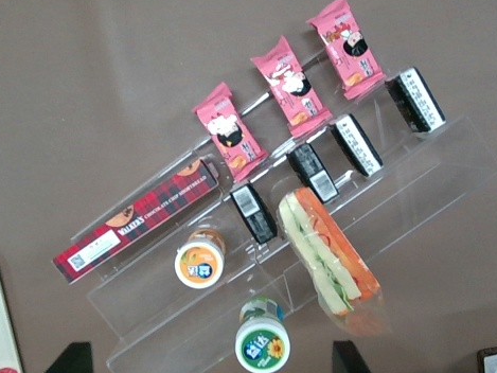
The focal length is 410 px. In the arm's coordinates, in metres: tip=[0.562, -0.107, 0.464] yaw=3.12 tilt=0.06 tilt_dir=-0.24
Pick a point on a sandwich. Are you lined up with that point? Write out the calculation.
Sandwich: pixel (329, 252)
Spot straight below the gripper: (251, 217)
Gap right in the image ≈ 0.081 m
Gap up in the image ≈ -0.027 m
Image right, in the arm's axes = (cos(yaw), sin(yaw)) = (cos(3.12), sin(3.12)) = (-1.000, 0.022)
Image up, in the arm's axes = (-sin(yaw), cos(yaw)) = (-0.022, -1.000)
Move = gap right × image right + gap up × image up = 0.081 × (-1.000, 0.022) + (-0.027) × (-0.022, -1.000) = (-0.080, 0.029) m
Target = tip + move = (0.562, -0.107) + (-0.080, 0.029) = (0.482, -0.078) m
Length of the move = √((-0.080)² + 0.029²) = 0.085 m
Lined up (within 0.02 m)? 0.085 ≥ 0.02, so no
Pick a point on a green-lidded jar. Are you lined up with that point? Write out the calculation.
Green-lidded jar: pixel (262, 344)
Spot straight below the gripper: (251, 217)
Gap right in the image ≈ 0.013 m
Gap up in the image ≈ -0.117 m
Image right, in the arm's axes = (cos(yaw), sin(yaw)) = (cos(3.12), sin(3.12)) = (-1.000, 0.022)
Image up, in the arm's axes = (-sin(yaw), cos(yaw)) = (-0.022, -1.000)
Move = gap right × image right + gap up × image up = 0.013 × (-1.000, 0.022) + (-0.117) × (-0.022, -1.000) = (-0.010, 0.117) m
Target = tip + move = (0.562, -0.107) + (-0.010, 0.117) = (0.552, 0.010) m
Length of the move = √((-0.010)² + 0.117²) = 0.117 m
Lined up (within 0.02 m)? 0.117 ≥ 0.02, so no
